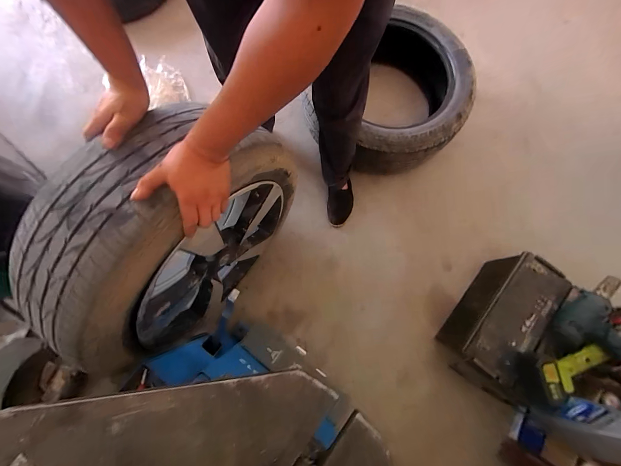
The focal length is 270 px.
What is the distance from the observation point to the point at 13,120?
1.117 m

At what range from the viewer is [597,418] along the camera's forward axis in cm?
64.5

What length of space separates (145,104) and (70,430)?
452mm

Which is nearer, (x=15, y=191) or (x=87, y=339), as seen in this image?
(x=87, y=339)

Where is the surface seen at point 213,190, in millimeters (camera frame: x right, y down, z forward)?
(-151, -67, 413)

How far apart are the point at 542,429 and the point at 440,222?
726 mm

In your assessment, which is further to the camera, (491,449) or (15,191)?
(491,449)

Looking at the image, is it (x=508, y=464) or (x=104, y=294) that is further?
(x=508, y=464)

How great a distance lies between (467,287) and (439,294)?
4.14 inches

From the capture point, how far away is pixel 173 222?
0.411 meters

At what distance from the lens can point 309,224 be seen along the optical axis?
1057 millimetres

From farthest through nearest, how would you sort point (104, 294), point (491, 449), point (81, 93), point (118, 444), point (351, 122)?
1. point (81, 93)
2. point (491, 449)
3. point (351, 122)
4. point (104, 294)
5. point (118, 444)

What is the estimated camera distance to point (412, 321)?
100.3cm

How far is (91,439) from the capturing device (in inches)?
11.29

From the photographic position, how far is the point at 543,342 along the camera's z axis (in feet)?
2.616

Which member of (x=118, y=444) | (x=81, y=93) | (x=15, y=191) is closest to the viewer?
(x=118, y=444)

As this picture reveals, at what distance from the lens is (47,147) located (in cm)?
111.1

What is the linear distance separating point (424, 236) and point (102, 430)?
3.494 ft

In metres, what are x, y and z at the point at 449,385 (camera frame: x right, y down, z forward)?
(0.536, 0.590, 1.024)

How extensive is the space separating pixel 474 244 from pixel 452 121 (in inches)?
18.82

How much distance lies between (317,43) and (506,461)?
128.4cm

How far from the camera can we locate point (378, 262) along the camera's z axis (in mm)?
1028

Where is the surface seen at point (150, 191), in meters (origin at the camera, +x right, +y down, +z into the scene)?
(-0.235, -0.061, 0.388)
